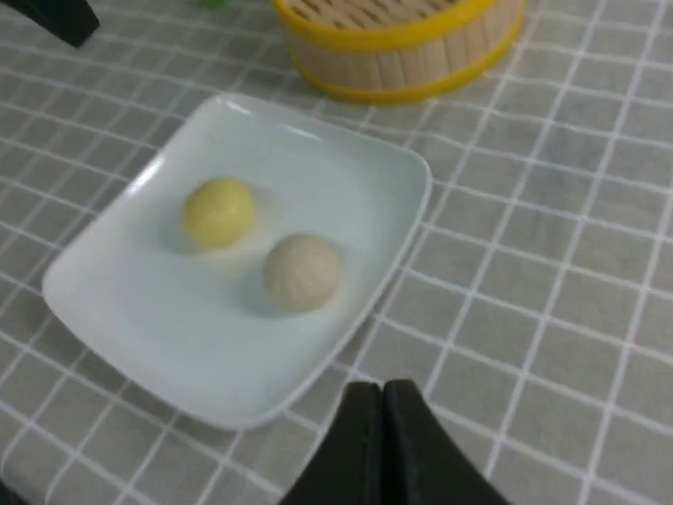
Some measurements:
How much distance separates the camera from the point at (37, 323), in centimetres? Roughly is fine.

Its depth is about 49cm.

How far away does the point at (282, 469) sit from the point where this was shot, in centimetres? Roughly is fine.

Close to 37cm.

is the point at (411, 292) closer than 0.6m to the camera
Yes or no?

Yes.

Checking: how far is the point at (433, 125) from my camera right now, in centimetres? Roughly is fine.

Around 51cm.

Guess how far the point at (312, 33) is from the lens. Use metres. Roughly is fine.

Depth: 0.51m.

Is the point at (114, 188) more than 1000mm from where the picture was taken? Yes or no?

No.

